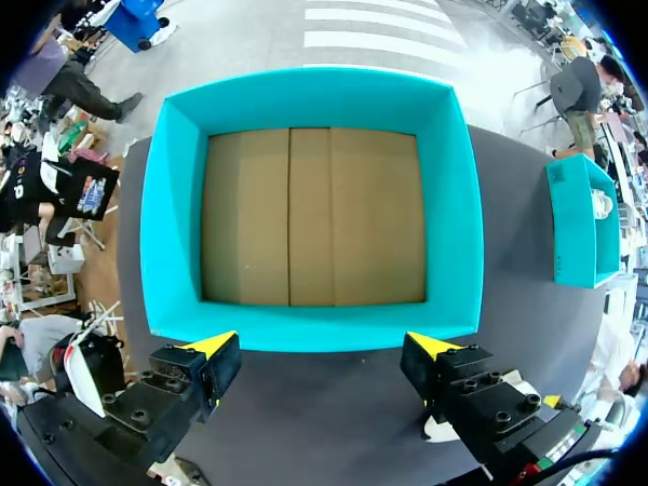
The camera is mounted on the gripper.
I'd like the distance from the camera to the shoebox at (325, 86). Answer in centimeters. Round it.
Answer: Around 23 cm
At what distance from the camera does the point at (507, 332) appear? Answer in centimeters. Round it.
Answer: Around 34 cm
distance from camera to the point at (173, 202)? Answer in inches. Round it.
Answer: Around 10 in
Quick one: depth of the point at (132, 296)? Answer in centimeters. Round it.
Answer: Around 33 cm
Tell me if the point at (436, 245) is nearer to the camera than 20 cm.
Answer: Nope
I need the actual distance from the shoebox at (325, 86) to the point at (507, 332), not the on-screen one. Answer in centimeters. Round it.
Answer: Around 55 cm
